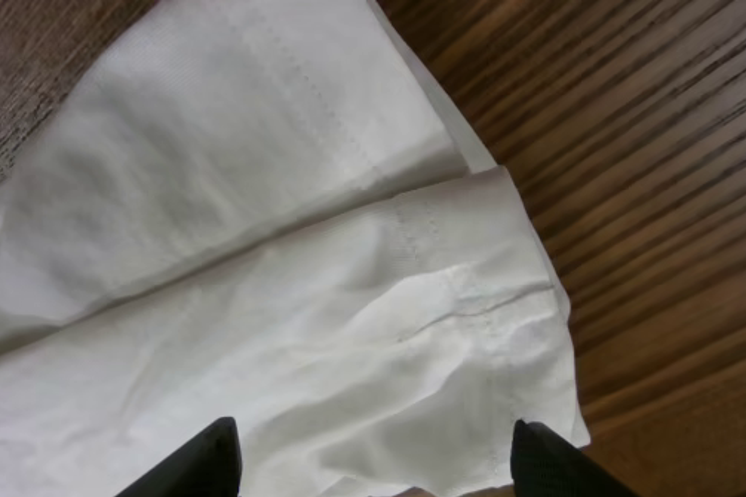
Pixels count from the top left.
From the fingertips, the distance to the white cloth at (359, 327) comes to 5.8 centimetres.
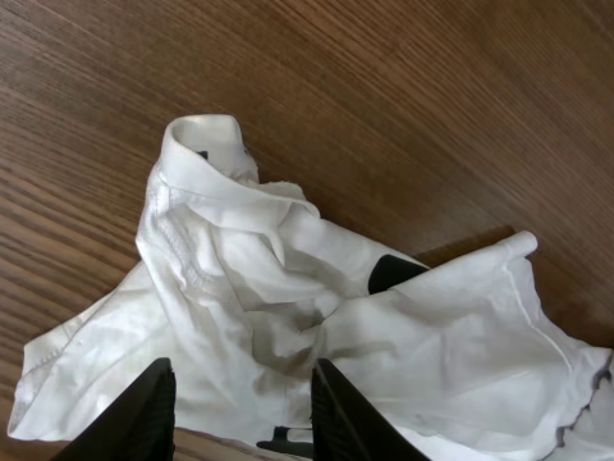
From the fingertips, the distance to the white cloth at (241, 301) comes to 10.6 centimetres.
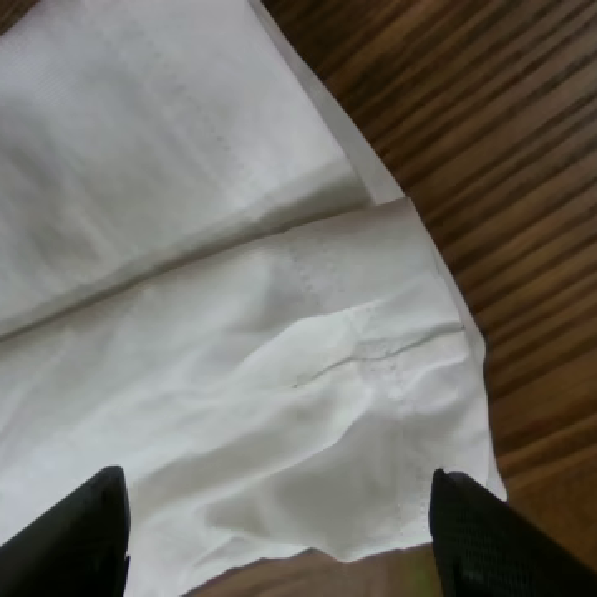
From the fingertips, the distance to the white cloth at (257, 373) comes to 6.0 centimetres.
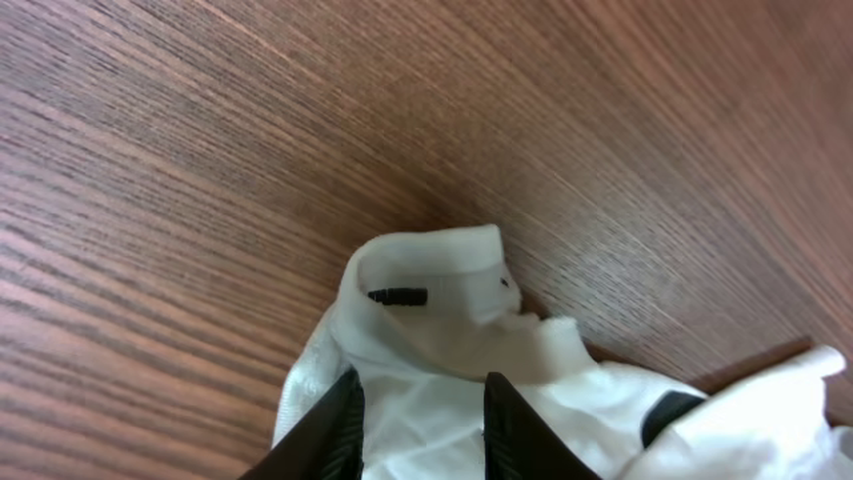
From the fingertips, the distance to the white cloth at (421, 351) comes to 2.6 centimetres.
